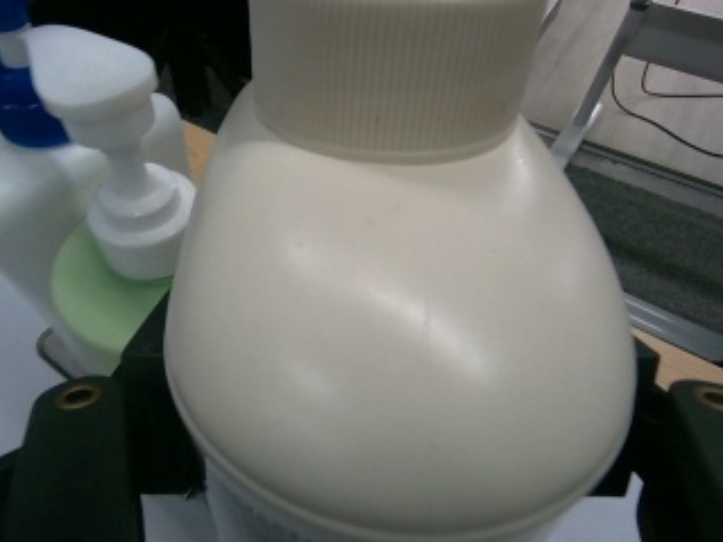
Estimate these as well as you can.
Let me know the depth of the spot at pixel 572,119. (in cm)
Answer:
roughly 157.0 cm
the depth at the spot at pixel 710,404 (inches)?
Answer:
roughly 3.2 in
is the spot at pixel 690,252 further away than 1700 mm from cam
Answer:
no
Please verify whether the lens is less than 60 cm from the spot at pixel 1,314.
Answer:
yes
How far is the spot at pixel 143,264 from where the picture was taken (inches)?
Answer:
roughly 5.9 in
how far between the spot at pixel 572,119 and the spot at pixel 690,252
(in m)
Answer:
roughly 0.523 m
